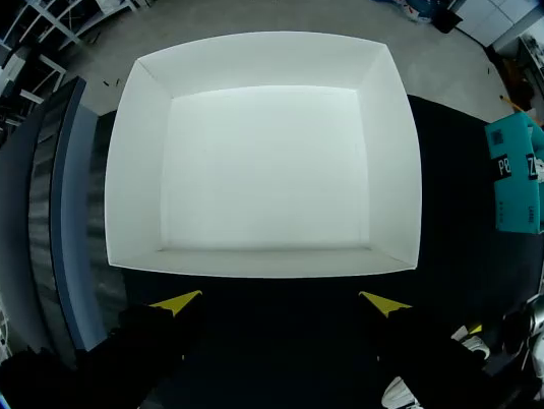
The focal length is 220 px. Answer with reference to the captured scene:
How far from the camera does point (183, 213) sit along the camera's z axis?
35.2cm

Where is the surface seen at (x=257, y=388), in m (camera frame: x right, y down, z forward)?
(-0.037, 0.385, 0.330)

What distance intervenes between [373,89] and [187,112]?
33.3 cm

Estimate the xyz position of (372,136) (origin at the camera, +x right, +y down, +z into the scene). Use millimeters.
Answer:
(163, -113, 313)

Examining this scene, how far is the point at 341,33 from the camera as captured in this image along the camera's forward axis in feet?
1.161

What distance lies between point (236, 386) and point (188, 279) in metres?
0.262

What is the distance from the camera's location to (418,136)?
0.342m

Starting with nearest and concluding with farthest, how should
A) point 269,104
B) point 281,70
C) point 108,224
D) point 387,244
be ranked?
point 108,224 → point 387,244 → point 281,70 → point 269,104

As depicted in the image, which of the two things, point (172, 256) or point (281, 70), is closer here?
point (172, 256)

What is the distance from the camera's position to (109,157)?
216 millimetres

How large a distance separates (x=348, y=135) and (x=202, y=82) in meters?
0.280

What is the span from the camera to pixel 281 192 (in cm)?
34.7

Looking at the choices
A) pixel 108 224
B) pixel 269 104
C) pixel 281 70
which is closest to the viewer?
pixel 108 224

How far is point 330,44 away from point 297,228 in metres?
0.294

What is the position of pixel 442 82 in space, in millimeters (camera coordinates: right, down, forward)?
(404, -304, 332)

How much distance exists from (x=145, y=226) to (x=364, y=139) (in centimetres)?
39.7

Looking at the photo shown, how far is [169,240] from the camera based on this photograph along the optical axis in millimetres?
351

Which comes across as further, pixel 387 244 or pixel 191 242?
pixel 191 242

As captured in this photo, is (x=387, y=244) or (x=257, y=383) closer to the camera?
(x=387, y=244)

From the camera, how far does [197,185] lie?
35.4 centimetres

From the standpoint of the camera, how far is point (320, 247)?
13.39 inches

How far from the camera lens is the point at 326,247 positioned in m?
0.339

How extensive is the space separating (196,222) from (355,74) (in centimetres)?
37.6
